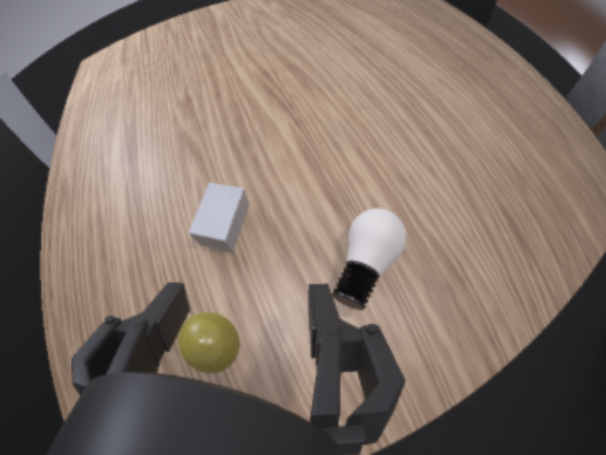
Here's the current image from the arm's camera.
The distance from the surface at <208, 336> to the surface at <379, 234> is 127 millimetres.
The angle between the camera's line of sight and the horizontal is 65°.
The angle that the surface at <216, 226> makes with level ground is 0°.
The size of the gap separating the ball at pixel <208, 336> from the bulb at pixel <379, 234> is 69 millimetres.
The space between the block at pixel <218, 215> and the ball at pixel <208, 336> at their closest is 51 millimetres.
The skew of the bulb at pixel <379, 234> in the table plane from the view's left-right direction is 62°.
